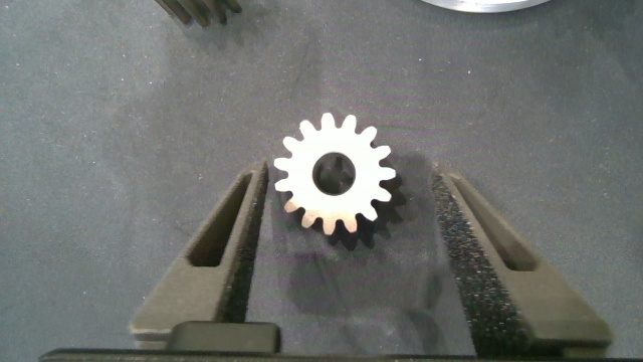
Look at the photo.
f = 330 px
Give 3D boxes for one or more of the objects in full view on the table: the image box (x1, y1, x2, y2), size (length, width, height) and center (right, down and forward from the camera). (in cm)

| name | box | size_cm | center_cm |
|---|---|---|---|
| dark ridged part | [432, 175, 528, 357] | [4.3, 0.5, 7.1] | [4.1, 2.1, 10.3] |

